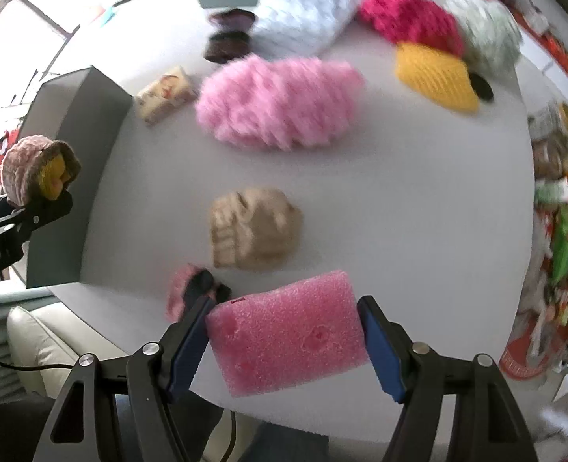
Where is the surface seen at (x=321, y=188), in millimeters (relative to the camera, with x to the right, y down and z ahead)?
(36, -41, 233)

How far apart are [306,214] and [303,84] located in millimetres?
120

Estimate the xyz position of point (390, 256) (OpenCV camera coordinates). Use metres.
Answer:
(0.106, 0.025, 0.223)

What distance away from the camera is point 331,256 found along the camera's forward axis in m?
0.228

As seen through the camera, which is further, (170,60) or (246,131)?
(170,60)

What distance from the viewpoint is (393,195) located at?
22.7 cm

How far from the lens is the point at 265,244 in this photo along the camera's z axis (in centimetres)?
21.1

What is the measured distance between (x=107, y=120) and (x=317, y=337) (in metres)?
0.345

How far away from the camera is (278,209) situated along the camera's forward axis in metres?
0.210

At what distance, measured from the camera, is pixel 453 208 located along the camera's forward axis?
22.0 centimetres

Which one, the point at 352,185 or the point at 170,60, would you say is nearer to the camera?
the point at 352,185

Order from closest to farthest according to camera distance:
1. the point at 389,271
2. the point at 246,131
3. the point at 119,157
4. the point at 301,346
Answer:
the point at 301,346 < the point at 246,131 < the point at 389,271 < the point at 119,157

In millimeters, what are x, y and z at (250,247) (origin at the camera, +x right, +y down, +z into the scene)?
(-29, 14, 207)

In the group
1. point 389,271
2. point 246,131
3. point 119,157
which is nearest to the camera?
point 246,131

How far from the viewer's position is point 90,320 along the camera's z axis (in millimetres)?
249

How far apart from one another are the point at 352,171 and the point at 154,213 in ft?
0.717

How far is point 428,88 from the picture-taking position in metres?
0.222

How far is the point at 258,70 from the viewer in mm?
179

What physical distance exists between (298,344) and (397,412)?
9.67 inches

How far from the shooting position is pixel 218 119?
0.663 feet

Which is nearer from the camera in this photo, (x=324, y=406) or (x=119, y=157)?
(x=324, y=406)

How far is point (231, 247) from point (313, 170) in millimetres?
108

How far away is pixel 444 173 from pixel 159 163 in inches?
12.83
